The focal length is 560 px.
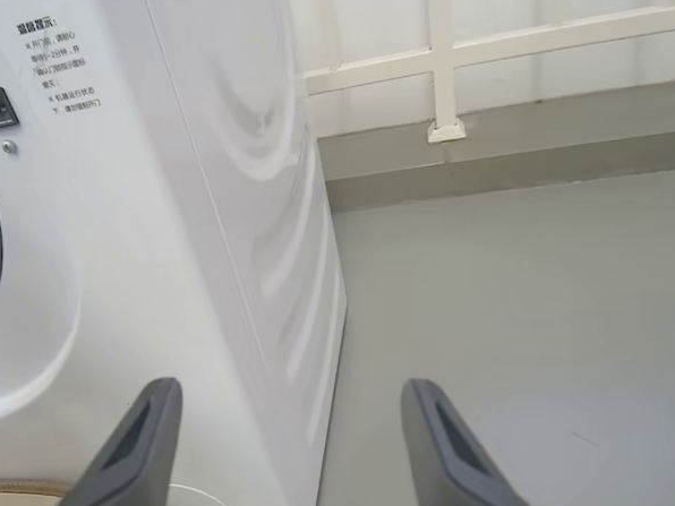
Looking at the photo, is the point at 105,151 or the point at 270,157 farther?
the point at 270,157

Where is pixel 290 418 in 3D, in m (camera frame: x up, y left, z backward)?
(-0.142, 0.039, -0.462)

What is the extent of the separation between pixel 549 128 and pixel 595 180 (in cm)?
12.4

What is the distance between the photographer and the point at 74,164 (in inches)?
11.16

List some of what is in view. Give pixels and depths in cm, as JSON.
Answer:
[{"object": "white railing", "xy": [573, 31], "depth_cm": 99.5}]

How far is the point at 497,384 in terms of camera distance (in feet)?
2.032

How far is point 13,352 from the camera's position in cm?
38.2

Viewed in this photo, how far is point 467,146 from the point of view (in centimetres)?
104.2

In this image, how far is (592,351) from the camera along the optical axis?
0.638 meters

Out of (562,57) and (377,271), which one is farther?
(562,57)

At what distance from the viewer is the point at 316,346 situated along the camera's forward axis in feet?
1.897

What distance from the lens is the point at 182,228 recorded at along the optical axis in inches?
12.00

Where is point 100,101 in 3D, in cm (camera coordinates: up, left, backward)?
(7.4, 11.6, -26.7)

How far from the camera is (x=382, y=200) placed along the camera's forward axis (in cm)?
104.1

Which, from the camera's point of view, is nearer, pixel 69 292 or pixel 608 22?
pixel 69 292

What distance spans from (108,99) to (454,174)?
31.97 inches

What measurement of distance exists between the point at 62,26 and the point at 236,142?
6.16 inches

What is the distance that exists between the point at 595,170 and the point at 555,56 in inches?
9.72
